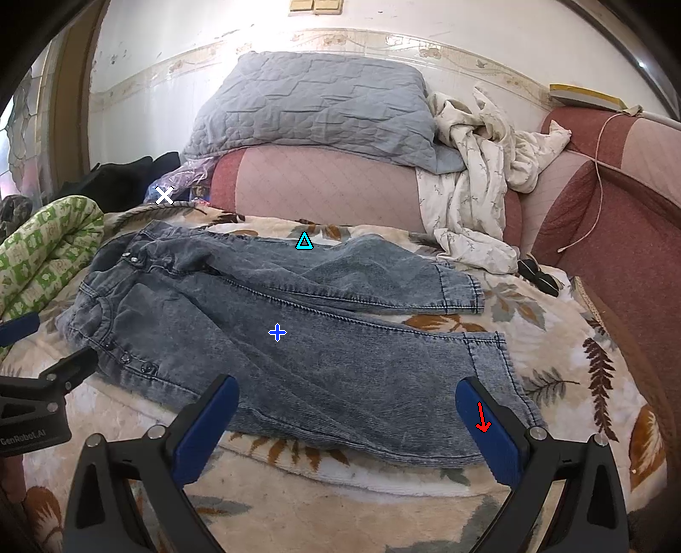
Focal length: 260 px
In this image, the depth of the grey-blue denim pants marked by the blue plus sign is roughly 28.1 centimeters.
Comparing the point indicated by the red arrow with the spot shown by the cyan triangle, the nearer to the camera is the point indicated by the red arrow.
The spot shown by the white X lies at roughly 52.5 centimeters from the camera.
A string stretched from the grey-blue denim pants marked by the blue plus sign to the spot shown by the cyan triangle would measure 25.5 centimeters.
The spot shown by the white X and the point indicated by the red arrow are 76.2 centimeters apart.
